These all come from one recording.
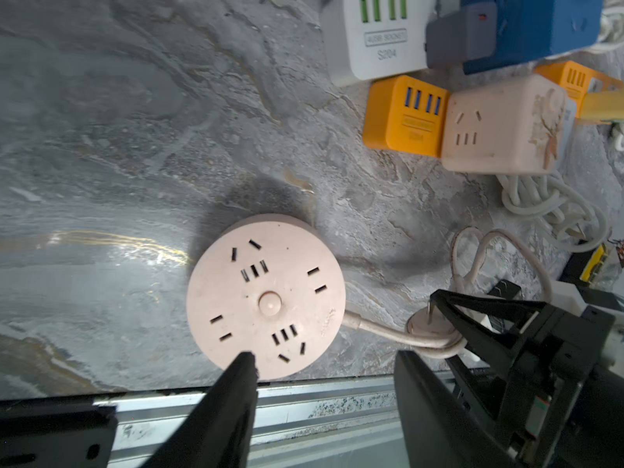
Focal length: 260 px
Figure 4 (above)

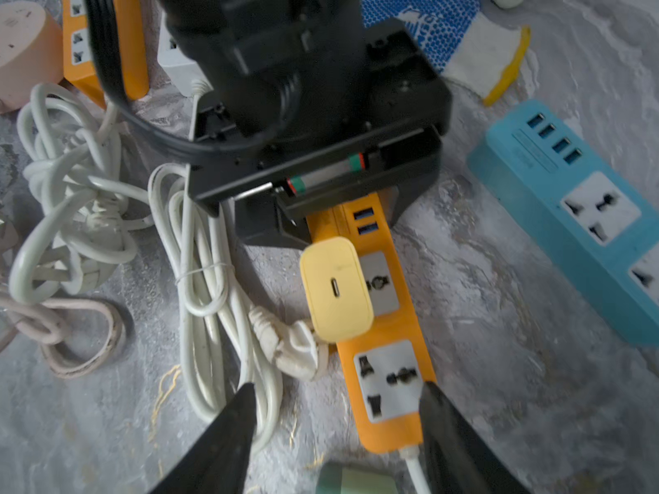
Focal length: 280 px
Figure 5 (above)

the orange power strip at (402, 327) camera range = 155 mm
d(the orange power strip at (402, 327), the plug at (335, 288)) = 55 mm
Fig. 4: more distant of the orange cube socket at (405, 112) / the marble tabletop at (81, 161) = the orange cube socket
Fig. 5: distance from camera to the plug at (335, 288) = 124 mm
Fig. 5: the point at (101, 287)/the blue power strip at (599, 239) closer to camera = the blue power strip at (599, 239)
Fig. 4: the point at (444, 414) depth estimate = 64 mm
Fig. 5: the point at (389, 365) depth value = 151 mm
